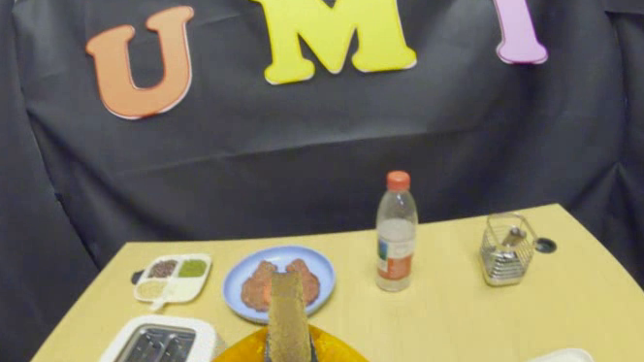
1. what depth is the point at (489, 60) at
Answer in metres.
0.655 m
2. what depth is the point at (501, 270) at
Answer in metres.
0.461 m
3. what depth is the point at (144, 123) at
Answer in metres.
0.711 m
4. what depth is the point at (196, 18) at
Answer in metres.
0.632 m
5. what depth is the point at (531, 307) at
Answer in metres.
0.398 m
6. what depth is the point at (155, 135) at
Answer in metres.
0.726 m
